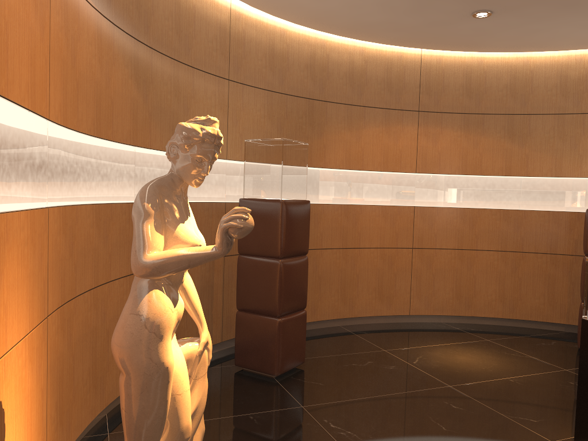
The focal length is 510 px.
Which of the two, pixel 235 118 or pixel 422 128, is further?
pixel 422 128

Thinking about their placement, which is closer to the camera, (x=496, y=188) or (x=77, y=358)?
(x=77, y=358)

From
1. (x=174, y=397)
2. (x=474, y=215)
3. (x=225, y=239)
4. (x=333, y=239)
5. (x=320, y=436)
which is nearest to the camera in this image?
(x=225, y=239)

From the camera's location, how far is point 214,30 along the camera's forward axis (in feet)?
15.0

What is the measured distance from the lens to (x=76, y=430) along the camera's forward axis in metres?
2.91

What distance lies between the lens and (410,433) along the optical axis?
11.0 feet

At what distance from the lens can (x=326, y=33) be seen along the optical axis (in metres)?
5.66

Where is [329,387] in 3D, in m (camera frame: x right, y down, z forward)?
(0.28, 1.35, 4.10)

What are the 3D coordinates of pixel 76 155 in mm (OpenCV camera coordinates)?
(-1195, -358, 2801)

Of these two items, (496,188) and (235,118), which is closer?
(235,118)

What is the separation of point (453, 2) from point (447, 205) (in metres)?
2.49

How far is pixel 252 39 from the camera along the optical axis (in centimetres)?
500

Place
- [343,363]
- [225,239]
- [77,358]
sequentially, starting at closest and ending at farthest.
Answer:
1. [225,239]
2. [77,358]
3. [343,363]

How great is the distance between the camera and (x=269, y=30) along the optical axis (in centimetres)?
517

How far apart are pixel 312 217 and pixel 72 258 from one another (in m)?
3.26

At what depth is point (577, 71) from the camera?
19.5ft

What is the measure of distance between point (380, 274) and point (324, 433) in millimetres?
3060

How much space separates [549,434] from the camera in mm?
3398

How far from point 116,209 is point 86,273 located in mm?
556

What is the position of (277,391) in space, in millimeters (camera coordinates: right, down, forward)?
(-128, 1340, 3994)

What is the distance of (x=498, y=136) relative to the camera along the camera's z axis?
6.19 metres

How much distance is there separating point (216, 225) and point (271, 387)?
5.11 feet

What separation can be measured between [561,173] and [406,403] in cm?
374
